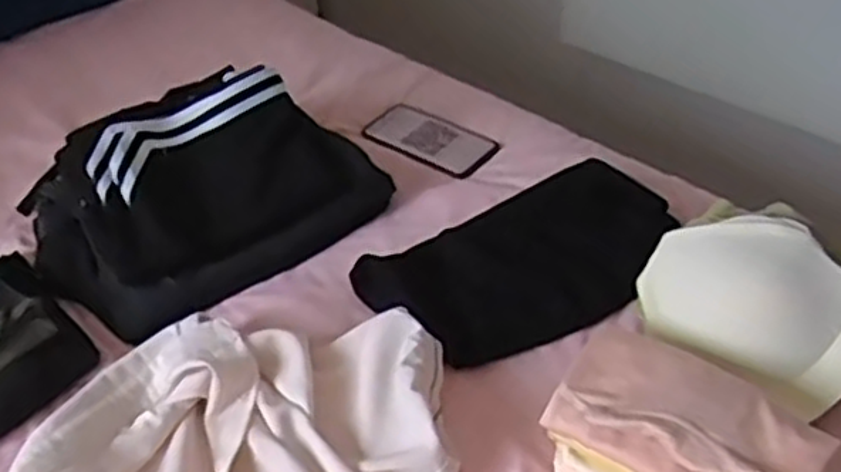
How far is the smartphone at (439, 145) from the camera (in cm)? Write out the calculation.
Edges: (376, 117), (483, 164)
Actual span across the line of sight ~ 14.5 cm
Span in pixels = sqrt((483 - 376)**2 + (164 - 117)**2) = 117 px
Focal length ~ 880 px
Distance from the camera = focal length * actual span / span in pixels = 880 * 14.5 / 117 = 109.1 cm
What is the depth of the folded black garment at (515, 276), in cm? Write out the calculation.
Edges: (373, 311), (654, 193)
Actual span across the line of sight ~ 29.9 cm
Span in pixels = sqrt((654 - 373)**2 + (311 - 193)**2) = 305 px
Distance from the camera = focal length * actual span / span in pixels = 880 * 29.9 / 305 = 86.3 cm
